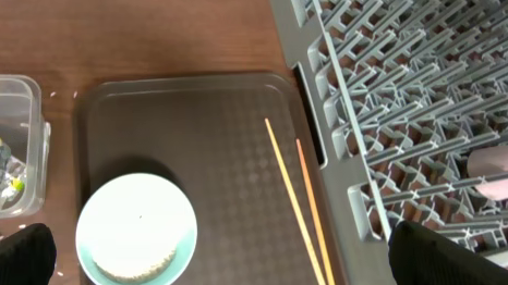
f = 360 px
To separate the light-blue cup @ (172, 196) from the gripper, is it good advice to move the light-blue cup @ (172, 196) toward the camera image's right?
no
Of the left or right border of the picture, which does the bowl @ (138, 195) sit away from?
right
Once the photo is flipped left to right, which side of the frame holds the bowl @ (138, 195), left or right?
right
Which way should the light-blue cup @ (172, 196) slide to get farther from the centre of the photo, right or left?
left
